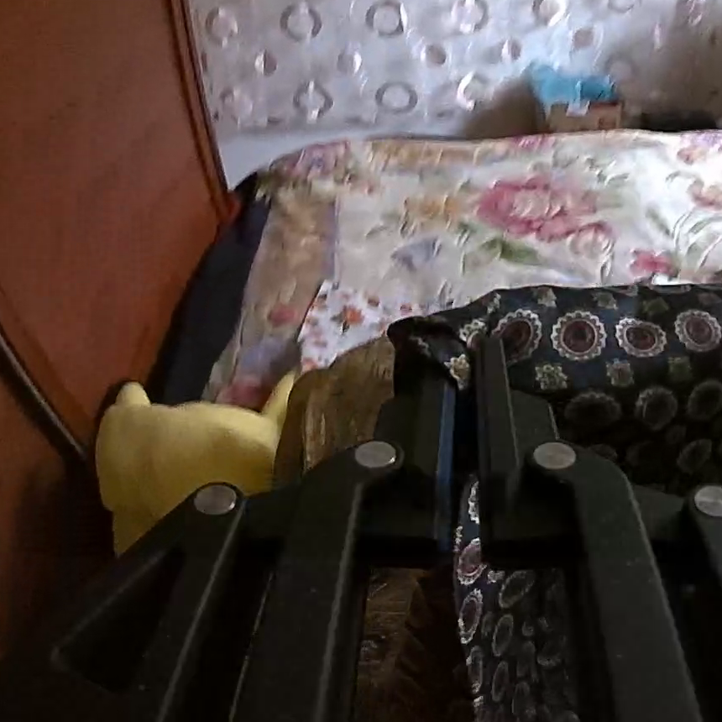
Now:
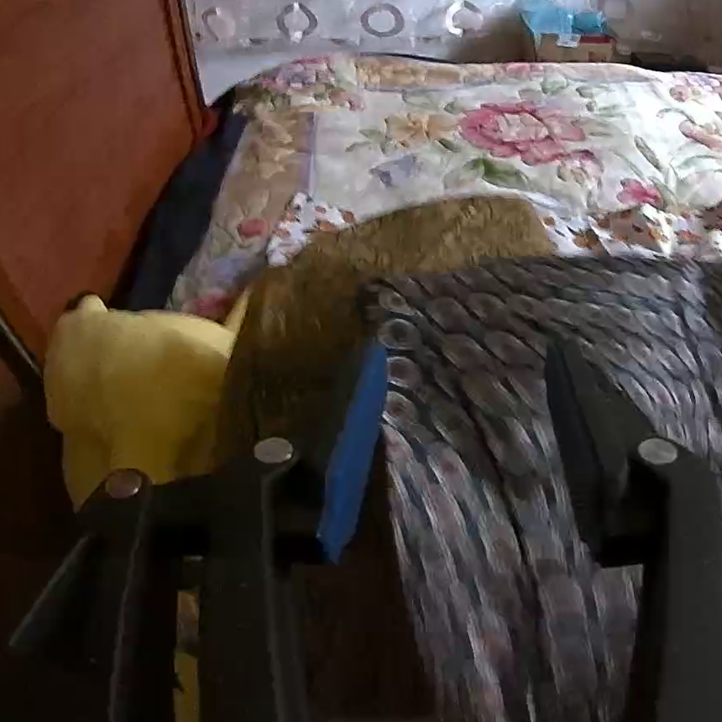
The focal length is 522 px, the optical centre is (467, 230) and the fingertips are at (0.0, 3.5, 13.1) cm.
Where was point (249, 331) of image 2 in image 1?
[293, 430]
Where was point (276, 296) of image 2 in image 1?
[316, 403]
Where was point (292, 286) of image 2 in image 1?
[329, 393]
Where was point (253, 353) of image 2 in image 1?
[299, 452]
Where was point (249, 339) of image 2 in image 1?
[294, 439]
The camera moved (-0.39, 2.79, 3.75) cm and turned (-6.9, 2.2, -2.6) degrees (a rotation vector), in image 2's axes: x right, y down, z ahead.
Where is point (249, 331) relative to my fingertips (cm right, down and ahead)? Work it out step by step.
Same point in image 1: (293, 430)
Lens distortion: too large to triangulate
Estimated depth ≈ 25.4 cm
Right of the camera ≈ -11.4 cm
Down from the camera ≈ 5.3 cm
From the fingertips = (right, down, depth) − fingertips = (-11.4, 5.3, 25.4) − (0.0, 3.5, 13.1) = (-11.4, 1.8, 12.3) cm
If I closed now, would that point be between the fingertips? no
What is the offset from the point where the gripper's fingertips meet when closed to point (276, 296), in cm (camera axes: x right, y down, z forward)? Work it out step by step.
Same point in image 1: (316, 403)
Lens distortion: too large to triangulate
Estimated depth ≈ 26.2 cm
Right of the camera ≈ -10.1 cm
Down from the camera ≈ 3.5 cm
From the fingertips = (right, down, depth) − fingertips = (-10.1, 3.5, 26.2) − (0.0, 3.5, 13.1) = (-10.1, 0.0, 13.1) cm
If I closed now, would that point be between the fingertips? no
